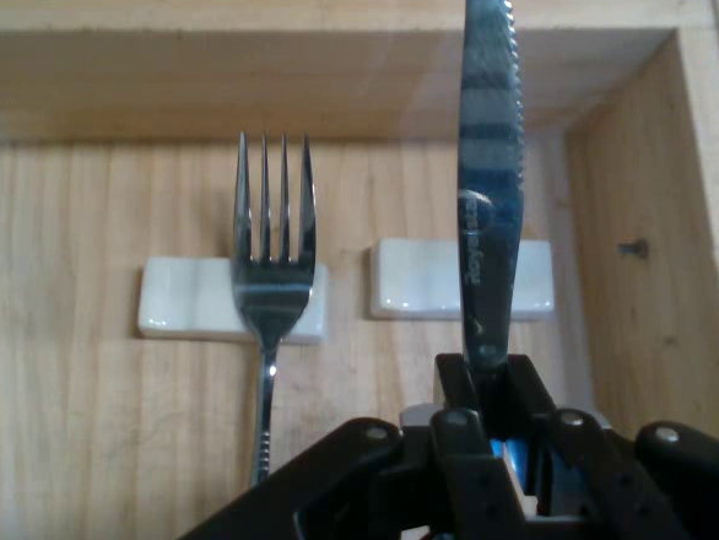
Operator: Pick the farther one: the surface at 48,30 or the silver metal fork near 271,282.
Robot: the silver metal fork near 271,282
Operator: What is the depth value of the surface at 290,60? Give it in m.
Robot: approximately 0.259 m
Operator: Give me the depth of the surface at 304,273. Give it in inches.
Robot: approximately 11.5 in
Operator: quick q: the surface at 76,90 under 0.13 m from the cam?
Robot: no
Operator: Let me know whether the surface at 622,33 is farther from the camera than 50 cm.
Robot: no
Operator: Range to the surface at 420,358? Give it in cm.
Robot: approximately 31.1 cm
